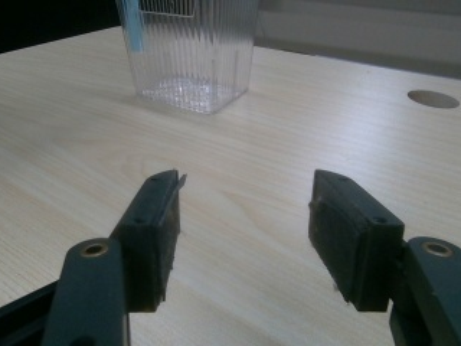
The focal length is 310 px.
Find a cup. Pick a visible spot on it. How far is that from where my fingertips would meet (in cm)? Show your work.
Where the fingertips would meet: at (241, 191), depth ≈ 11.2 cm
Cup: at (196, 49), depth ≈ 26.6 cm
Ahead = object depth - fingertip depth = 26.6 - 11.2 = 15.4 cm
Right of the fingertips ≈ -2.6 cm
Down from the fingertips ≈ -11.1 cm
Straight-line distance = √(ahead² + right² + down²) = √(15.4² + (-2.6)² + (-11.1)²) = 19.2 cm
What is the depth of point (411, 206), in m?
0.198
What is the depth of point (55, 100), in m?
0.327
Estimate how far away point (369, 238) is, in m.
0.070
